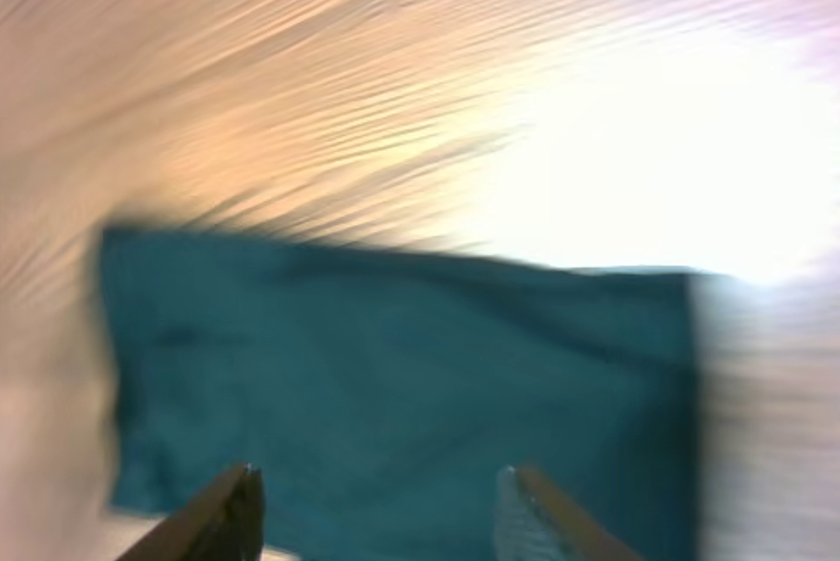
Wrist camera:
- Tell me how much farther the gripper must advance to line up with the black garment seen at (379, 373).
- Roughly 19.2 cm.
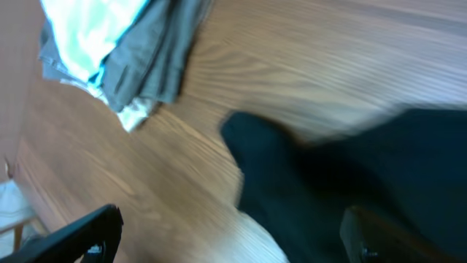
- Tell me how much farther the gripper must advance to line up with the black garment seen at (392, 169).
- Roughly 12.3 cm.
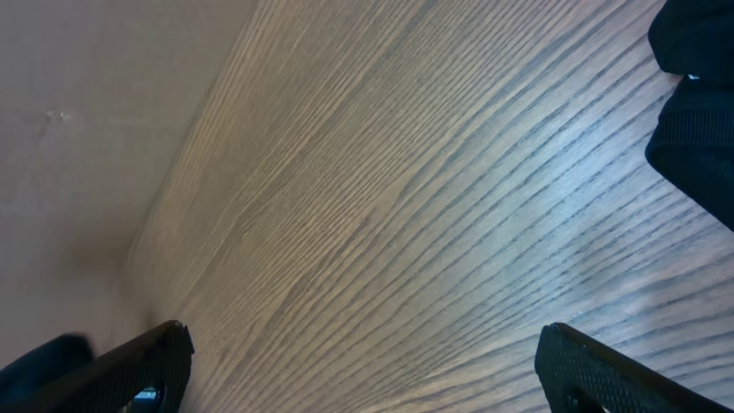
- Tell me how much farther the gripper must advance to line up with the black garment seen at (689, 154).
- Roughly 8.5 cm.
